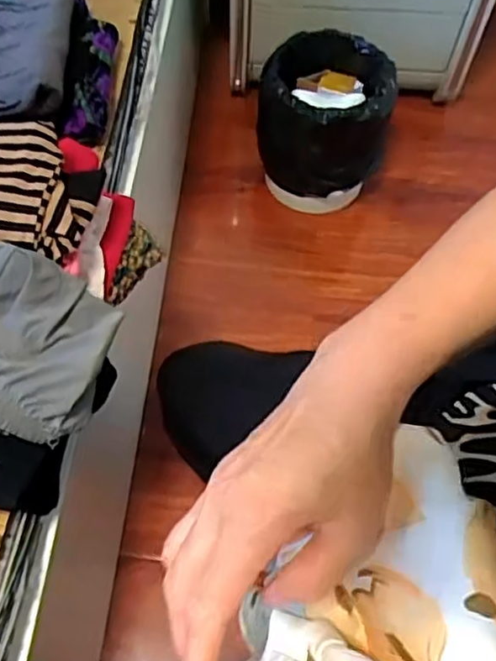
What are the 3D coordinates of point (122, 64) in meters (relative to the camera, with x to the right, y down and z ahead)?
(-0.179, -0.380, 0.918)

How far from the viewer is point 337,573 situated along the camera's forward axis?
289 millimetres

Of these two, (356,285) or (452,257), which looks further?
(356,285)

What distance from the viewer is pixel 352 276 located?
1.232 meters

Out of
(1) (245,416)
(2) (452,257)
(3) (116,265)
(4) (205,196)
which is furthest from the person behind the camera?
(4) (205,196)

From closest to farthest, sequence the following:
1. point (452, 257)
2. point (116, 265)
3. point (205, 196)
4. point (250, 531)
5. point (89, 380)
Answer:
1. point (250, 531)
2. point (452, 257)
3. point (89, 380)
4. point (116, 265)
5. point (205, 196)

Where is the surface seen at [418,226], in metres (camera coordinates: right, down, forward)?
(0.330, -0.203, 1.277)

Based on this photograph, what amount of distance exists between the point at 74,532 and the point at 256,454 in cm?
71.8

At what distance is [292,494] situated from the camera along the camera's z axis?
10.66 inches

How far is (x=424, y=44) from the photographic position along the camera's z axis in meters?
1.336

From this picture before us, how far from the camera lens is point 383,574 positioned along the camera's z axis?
0.984 feet

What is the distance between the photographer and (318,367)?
12.27 inches

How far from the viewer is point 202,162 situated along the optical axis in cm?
141.9

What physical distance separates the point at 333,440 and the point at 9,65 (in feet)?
2.200

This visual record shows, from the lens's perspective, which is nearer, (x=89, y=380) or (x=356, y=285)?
(x=89, y=380)

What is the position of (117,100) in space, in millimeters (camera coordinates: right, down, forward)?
(-175, -308, 860)

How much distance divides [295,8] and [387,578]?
126.1cm

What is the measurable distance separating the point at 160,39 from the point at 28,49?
0.306m

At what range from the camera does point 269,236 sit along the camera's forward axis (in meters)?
1.265

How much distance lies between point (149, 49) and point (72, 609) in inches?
31.79

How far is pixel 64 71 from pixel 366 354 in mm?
660

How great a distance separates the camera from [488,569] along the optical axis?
27.3 centimetres

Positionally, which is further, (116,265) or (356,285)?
(356,285)
